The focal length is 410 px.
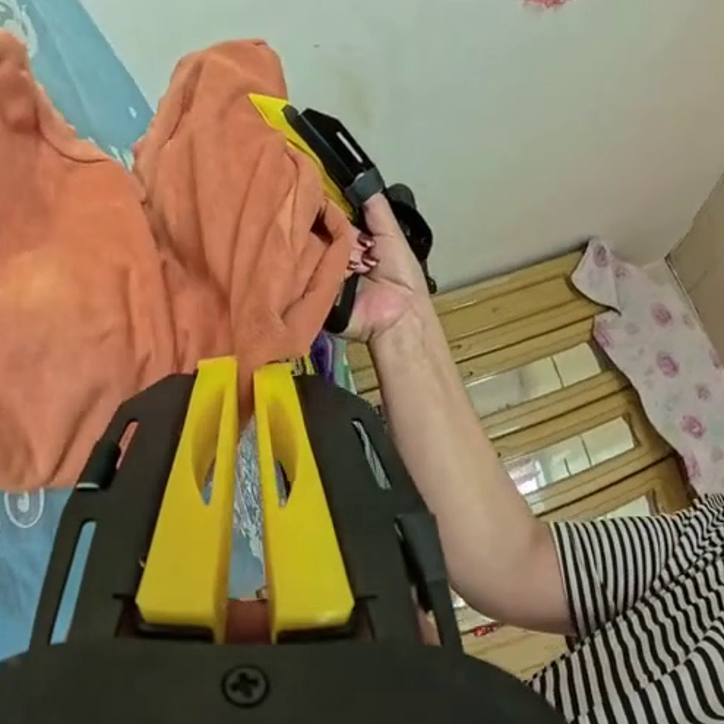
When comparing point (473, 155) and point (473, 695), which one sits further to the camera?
point (473, 155)

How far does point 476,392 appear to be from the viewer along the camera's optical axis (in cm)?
223.8

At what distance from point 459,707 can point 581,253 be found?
2930 millimetres

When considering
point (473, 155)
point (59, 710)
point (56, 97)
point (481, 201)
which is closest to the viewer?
point (59, 710)

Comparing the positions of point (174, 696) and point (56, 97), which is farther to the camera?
point (56, 97)

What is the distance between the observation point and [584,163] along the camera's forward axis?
1795 mm

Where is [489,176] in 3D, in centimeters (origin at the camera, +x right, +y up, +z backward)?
(59.3, 79.8, -171.0)

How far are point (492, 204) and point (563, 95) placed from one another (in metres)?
0.622

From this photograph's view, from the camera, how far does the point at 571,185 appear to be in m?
1.928

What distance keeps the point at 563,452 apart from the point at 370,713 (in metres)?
2.363

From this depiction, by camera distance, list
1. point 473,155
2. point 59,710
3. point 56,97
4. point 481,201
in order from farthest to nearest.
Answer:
point 481,201 > point 473,155 > point 56,97 > point 59,710

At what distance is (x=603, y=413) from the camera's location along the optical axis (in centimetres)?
214.7

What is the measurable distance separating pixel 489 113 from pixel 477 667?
1714 millimetres

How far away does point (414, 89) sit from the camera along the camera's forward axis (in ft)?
3.962

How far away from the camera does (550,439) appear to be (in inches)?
83.60

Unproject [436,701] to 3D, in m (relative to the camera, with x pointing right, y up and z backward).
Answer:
(0.014, -0.048, -0.048)

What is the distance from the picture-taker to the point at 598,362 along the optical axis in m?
2.242

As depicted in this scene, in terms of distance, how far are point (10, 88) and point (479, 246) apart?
86.26 inches

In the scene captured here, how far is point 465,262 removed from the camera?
2.296 meters

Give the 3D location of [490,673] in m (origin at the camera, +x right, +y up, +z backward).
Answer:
(0.023, -0.047, -0.053)

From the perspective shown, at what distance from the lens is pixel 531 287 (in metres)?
2.419

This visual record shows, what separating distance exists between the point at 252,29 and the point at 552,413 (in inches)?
84.91

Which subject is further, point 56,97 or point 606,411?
point 606,411
